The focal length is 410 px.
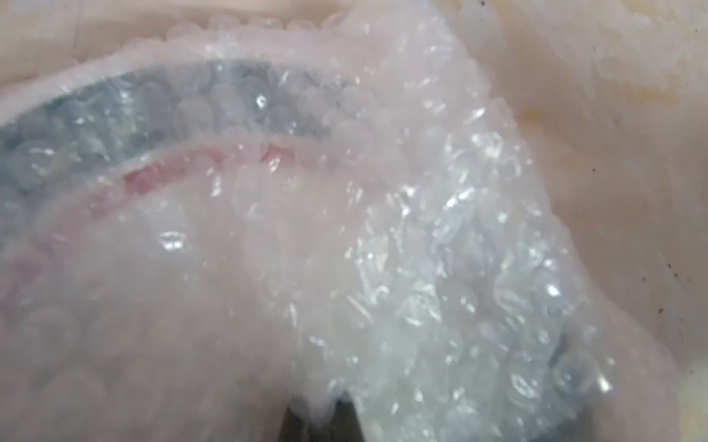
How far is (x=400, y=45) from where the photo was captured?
120 millimetres

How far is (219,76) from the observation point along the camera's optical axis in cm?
9.6

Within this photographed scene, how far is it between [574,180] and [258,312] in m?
0.155

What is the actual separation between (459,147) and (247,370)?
0.258 ft

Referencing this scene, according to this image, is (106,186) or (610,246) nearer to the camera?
(106,186)

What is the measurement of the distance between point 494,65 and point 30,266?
172 millimetres

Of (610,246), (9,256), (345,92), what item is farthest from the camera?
(610,246)

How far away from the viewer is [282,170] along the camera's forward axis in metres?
0.102

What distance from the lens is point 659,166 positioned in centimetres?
22.7

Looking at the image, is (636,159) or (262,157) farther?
(636,159)

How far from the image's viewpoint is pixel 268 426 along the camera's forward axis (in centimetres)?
9.6

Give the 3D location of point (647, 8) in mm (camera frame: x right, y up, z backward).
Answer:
(173, 120, -253)

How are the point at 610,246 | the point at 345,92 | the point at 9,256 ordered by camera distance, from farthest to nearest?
the point at 610,246, the point at 345,92, the point at 9,256

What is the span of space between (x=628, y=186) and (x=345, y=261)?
0.558ft

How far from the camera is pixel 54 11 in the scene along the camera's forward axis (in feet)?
0.293

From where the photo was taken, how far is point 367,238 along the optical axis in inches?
4.24

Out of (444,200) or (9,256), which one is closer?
(9,256)

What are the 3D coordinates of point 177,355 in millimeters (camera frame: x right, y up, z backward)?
(-41, -29, -92)

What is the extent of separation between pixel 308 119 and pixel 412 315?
0.055 metres

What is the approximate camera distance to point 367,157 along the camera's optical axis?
0.110 m

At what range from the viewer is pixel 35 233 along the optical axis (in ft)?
0.263

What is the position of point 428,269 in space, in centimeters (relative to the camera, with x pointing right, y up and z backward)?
(1.9, -1.2, -11.3)
